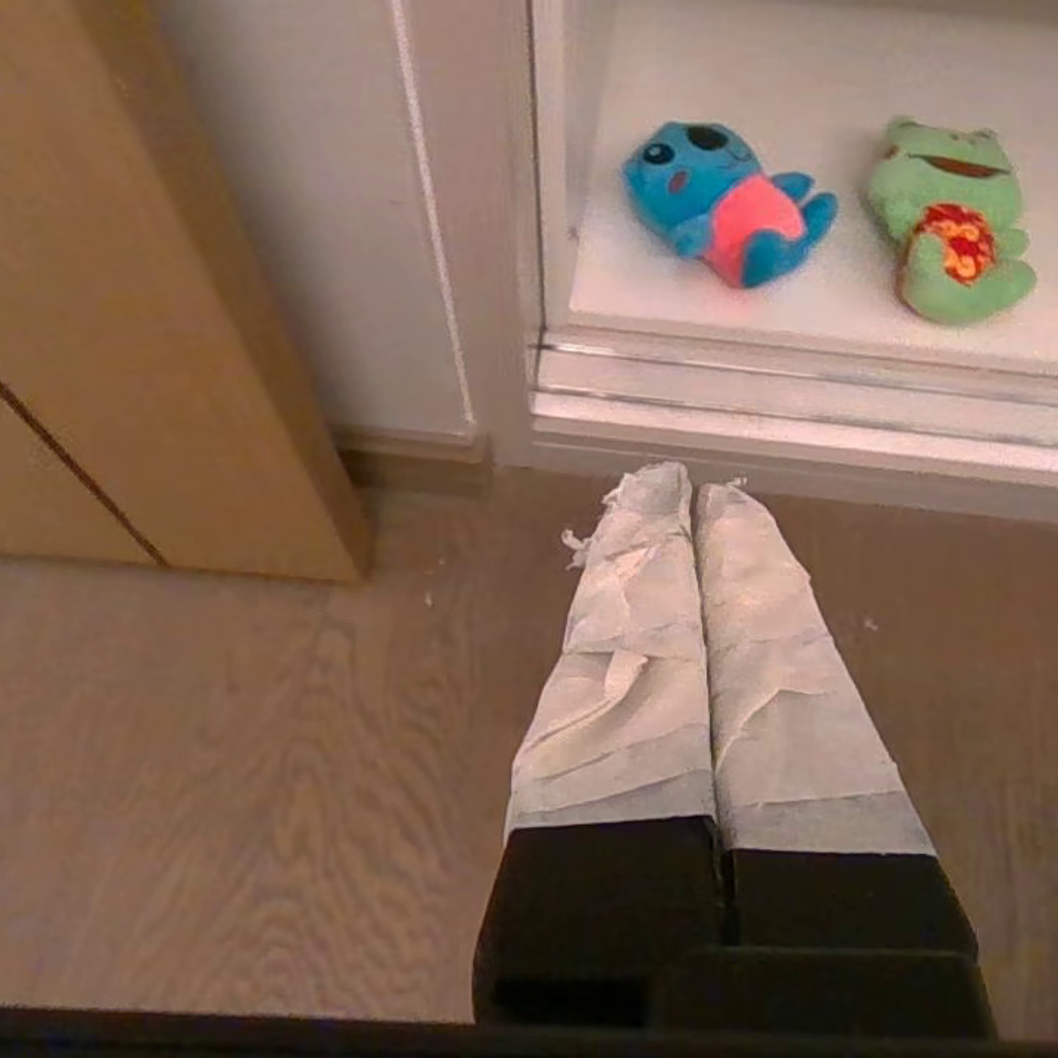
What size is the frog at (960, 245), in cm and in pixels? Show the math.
True size ≈ 18.0 cm
Opposite edges: (923, 124), (983, 319)
Apparent size = √((983 − 923)² + (319 − 124)²) = 204 px
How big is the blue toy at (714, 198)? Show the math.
True size ≈ 16.9 cm
Opposite edges: (635, 151), (807, 253)
Apparent size = √((807 − 635)² + (253 − 151)²) = 200 px
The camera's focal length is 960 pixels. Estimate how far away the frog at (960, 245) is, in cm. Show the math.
Depth = focal length × true size ÷ apparent size = 960 × 18.0 ÷ 204 = 84.7 cm
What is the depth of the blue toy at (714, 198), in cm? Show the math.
Depth = focal length × true size ÷ apparent size = 960 × 16.9 ÷ 200 = 81.1 cm
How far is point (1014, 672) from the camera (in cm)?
78.1
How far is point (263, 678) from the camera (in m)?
0.767
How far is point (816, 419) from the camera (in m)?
0.803
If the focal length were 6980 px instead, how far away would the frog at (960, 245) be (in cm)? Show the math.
Depth = focal length × true size ÷ apparent size = 6980 × 18.0 ÷ 204 = 615.9 cm
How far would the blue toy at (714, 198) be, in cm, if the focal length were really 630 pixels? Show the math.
Depth = focal length × true size ÷ apparent size = 630 × 16.9 ÷ 200 = 53.2 cm
